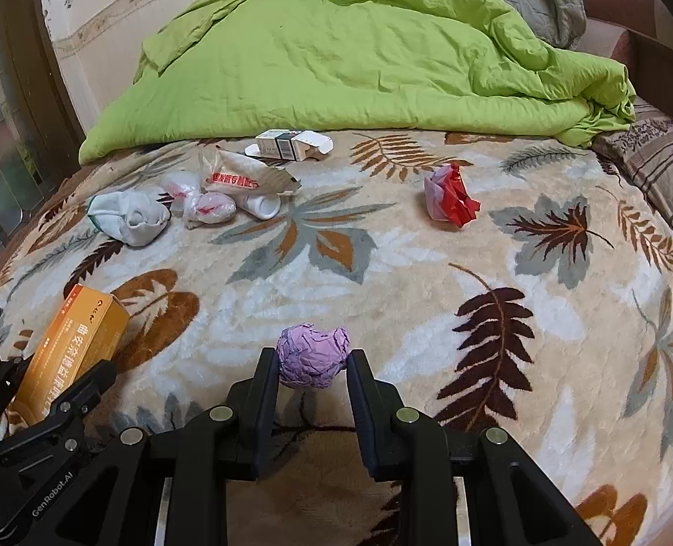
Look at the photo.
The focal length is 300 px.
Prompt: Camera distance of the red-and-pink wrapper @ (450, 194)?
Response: 228mm

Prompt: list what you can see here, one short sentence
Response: A green quilt, a leaf-patterned bedspread, an orange box, a small white carton, crumpled paper, some plastic wrappers and black grippers.

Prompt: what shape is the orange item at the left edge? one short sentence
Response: It's a rectangular box.

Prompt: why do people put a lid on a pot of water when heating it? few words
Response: so it boils faster

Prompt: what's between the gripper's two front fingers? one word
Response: Paper

